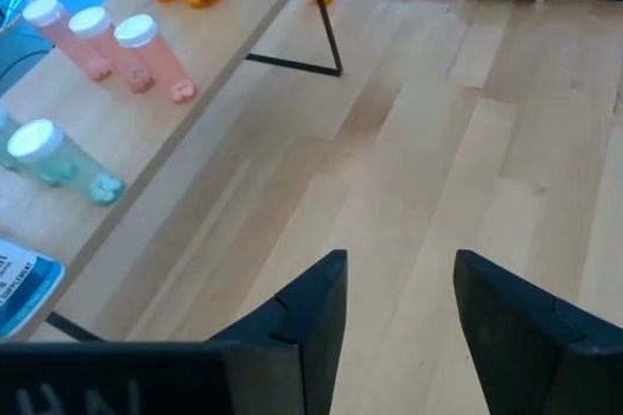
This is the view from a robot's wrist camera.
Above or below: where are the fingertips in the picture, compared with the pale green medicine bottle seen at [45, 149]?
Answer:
below
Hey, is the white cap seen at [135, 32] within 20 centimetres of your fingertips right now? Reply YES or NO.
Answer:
NO
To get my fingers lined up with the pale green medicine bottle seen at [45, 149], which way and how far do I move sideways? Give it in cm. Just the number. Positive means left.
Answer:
19.2
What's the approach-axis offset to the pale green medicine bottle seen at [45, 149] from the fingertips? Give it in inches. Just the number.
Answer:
4.5
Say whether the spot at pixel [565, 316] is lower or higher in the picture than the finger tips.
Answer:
lower
